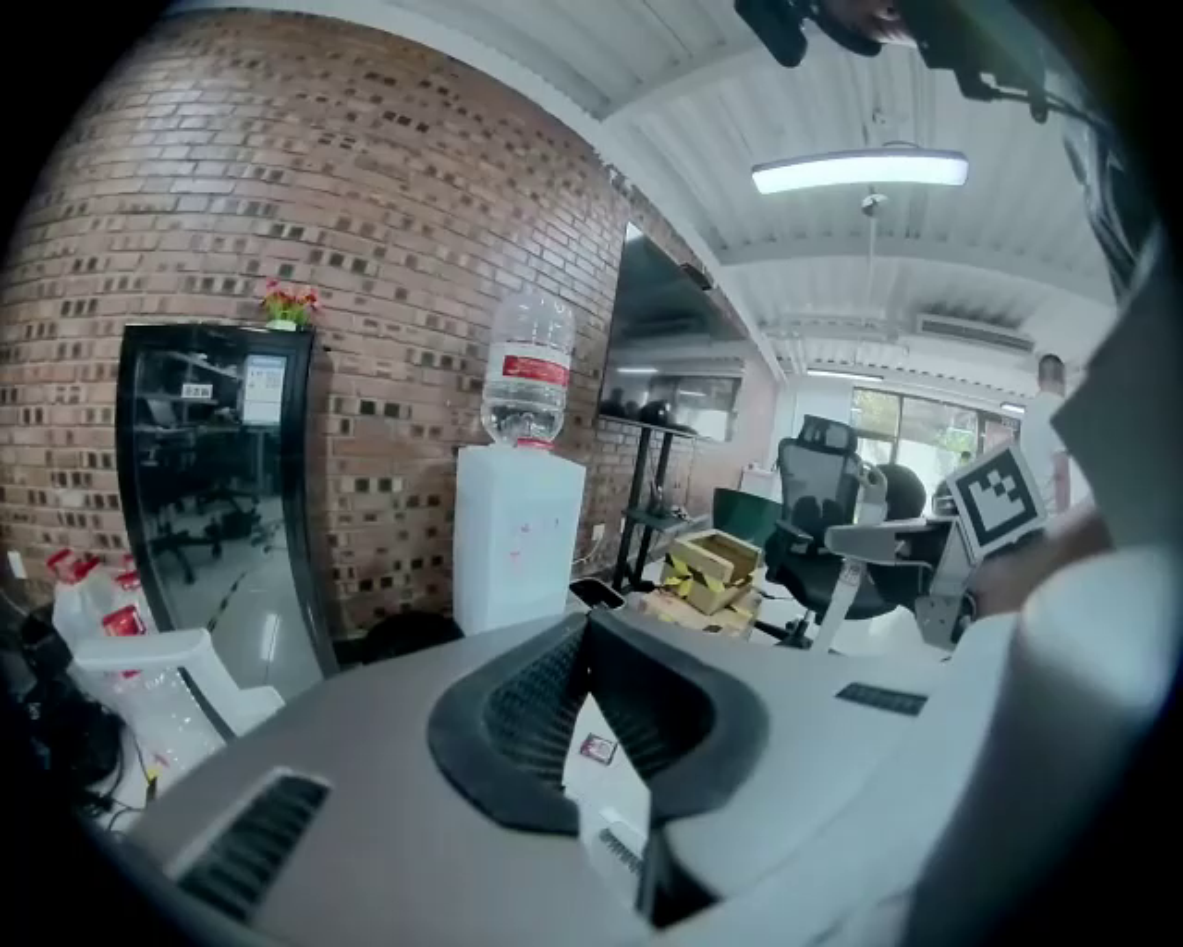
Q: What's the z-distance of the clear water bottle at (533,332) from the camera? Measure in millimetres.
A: 713 millimeters
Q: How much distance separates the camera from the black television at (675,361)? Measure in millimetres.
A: 1152 millimeters
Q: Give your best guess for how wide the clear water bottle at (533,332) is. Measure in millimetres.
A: 225 millimeters
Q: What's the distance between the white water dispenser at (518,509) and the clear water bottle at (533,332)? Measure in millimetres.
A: 482 millimeters
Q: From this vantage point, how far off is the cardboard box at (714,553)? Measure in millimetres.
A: 1427 millimeters
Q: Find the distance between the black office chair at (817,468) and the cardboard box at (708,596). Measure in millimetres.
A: 904 millimeters
